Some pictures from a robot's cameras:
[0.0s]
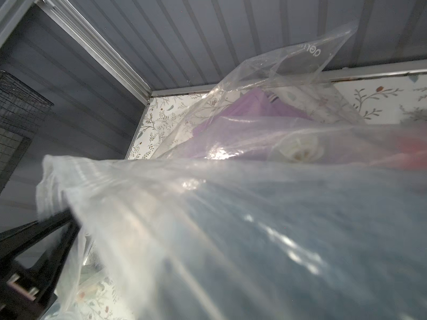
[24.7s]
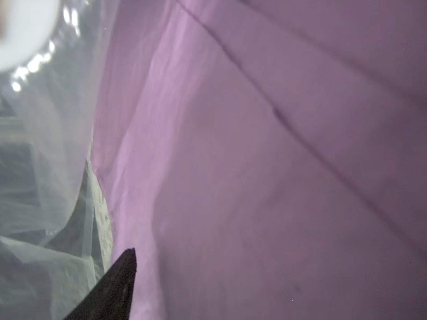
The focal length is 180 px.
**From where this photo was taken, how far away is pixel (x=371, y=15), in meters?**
0.056 metres, roughly.

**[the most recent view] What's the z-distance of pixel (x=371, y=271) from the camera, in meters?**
About 0.063 metres from the camera.

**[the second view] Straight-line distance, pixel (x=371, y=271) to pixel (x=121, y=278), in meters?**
The distance is about 0.089 metres.

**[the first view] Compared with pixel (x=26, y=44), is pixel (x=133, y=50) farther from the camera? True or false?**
True

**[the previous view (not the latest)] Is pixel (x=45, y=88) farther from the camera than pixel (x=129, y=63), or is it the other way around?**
Probably pixel (x=129, y=63).

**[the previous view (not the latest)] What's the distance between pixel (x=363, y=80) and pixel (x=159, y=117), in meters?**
Somewhere around 0.495 metres.

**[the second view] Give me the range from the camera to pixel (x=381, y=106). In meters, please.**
That's 0.057 metres.

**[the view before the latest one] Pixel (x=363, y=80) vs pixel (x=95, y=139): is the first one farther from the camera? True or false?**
False

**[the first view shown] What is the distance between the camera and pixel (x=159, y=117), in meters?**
I'd say 0.571 metres.

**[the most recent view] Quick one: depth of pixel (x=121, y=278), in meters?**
Somewhere near 0.071 metres.

